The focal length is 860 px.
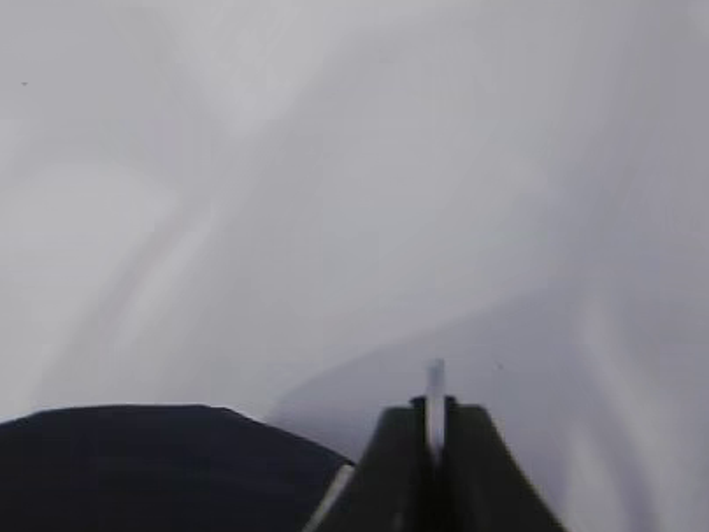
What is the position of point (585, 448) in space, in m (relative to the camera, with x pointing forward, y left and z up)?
(0.309, -0.085, -0.067)

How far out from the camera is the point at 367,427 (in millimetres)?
326

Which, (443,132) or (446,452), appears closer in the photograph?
(446,452)

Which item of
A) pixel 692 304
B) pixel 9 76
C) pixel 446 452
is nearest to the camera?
pixel 446 452

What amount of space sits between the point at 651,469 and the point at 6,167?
0.299 metres

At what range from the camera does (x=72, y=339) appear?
36.1 centimetres

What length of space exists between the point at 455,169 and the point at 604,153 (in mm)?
62

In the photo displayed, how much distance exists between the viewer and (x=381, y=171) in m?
0.363

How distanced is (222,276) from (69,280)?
2.52 inches

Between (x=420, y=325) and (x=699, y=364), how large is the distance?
4.21 inches

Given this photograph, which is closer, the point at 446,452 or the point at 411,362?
the point at 446,452

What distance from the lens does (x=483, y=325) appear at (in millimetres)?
333

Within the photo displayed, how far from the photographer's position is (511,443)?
31.4 centimetres

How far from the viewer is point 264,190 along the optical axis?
1.217ft

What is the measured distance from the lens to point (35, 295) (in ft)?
1.219

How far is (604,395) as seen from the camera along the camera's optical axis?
1.034 feet

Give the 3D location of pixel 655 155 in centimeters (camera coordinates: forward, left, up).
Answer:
(34.3, -12.3, 4.5)

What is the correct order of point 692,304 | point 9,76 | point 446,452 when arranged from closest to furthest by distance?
point 446,452
point 692,304
point 9,76

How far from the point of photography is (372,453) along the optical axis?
0.101 meters

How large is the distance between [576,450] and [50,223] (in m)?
0.238

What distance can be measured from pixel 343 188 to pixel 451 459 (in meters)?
0.270

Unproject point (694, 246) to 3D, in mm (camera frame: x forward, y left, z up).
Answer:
(327, -133, 8)
